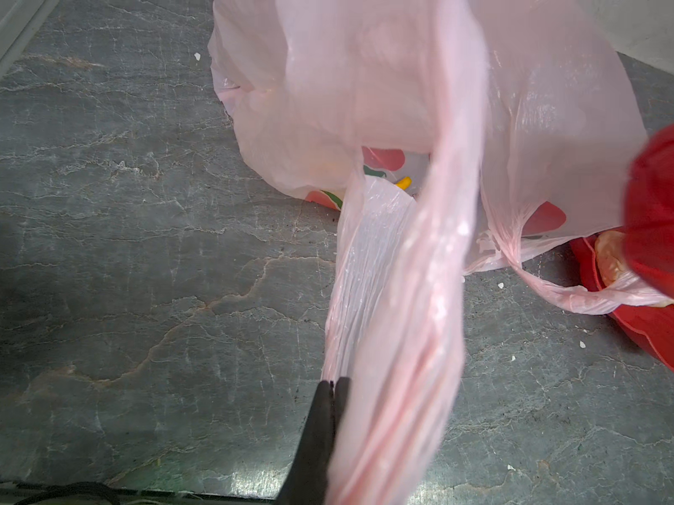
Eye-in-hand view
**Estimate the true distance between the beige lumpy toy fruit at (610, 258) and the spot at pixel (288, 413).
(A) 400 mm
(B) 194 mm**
(A)

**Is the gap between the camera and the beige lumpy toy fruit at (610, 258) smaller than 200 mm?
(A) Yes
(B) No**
(B)

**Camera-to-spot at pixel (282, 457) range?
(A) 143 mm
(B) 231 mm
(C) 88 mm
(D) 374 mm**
(B)

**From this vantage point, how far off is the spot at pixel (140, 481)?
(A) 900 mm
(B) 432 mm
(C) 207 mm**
(C)

